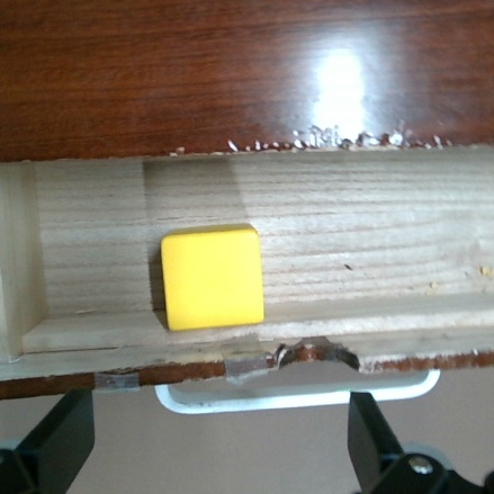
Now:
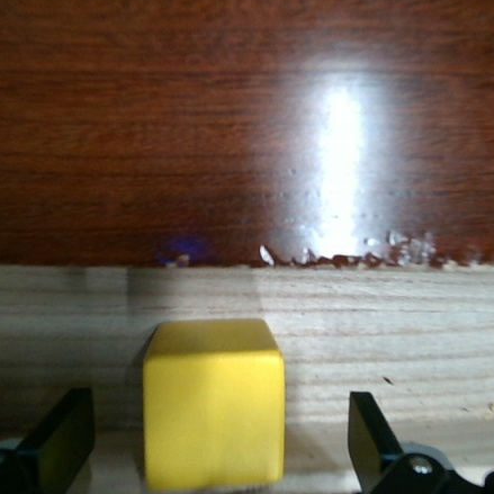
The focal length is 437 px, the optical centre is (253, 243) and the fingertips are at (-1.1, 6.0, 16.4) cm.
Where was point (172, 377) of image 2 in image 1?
[181, 249]
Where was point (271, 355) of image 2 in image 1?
[249, 232]
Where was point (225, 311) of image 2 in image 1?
[220, 218]
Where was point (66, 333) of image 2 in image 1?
[104, 241]
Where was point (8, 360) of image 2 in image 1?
[62, 263]
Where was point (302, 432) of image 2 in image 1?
[283, 307]
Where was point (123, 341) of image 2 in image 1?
[145, 245]
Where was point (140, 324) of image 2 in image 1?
[157, 232]
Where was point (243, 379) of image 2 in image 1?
[230, 248]
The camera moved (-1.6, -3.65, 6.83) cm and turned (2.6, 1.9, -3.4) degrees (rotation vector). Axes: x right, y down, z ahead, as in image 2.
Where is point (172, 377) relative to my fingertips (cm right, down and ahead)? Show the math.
Same point in image 1: (181, 249)
Lens distortion: small
With the camera's turn undone = (181, 249) rotated by (-2.6, -1.9, 3.4) degrees = (165, 264)
Disparity in y = 264 - 377 = -113 px
Pixels from centre = 264 - 243 = 21 px
Depth = (focal length * move down - pixels from centre * move ahead) / disparity = (437 * (-3.65) - 21 * 6.83) / (-113) = (-1595.05 - 143.43) / (-113) = -1738.48 / (-113) = 15.4 cm
Right of the camera = (x - centre x) * depth / focal length = (172 - 253) * 15.4 / 437 = -2.9 cm
Down from the camera = (y - centre y) * depth / focal length = (377 - 243) * 15.4 / 437 = 4.7 cm
Offset = (right, down, depth) - fingertips = (-2.9, 4.7, 15.4) - (-1.1, 6.0, 16.4) = (-1.8, -1.3, -1.0) cm
Between the fingers? maybe
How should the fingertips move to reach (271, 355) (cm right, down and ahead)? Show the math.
Same point in image 1: (249, 232)
Lens distortion: small
With the camera's turn undone = (249, 232) rotated by (-2.6, -1.9, 3.4) degrees = (235, 251)
Disparity in y = 251 - 355 = -104 px
Pixels from centre = 251 - 243 = 8 px
Depth = (focal length * move down - pixels from centre * move ahead) / disparity = (437 * (-3.65) - 8 * 6.83) / (-104) = (-1595.05 - 54.64) / (-104) = -1649.69 / (-104) = 15.9 cm
Right of the camera = (x - centre x) * depth / focal length = (271 - 253) * 15.9 / 437 = 0.7 cm
Down from the camera = (y - centre y) * depth / focal length = (355 - 243) * 15.9 / 437 = 4.1 cm
Offset = (right, down, depth) - fingertips = (0.7, 4.1, 15.9) - (-1.1, 6.0, 16.4) = (1.8, -1.9, -0.5) cm
Between the fingers? no
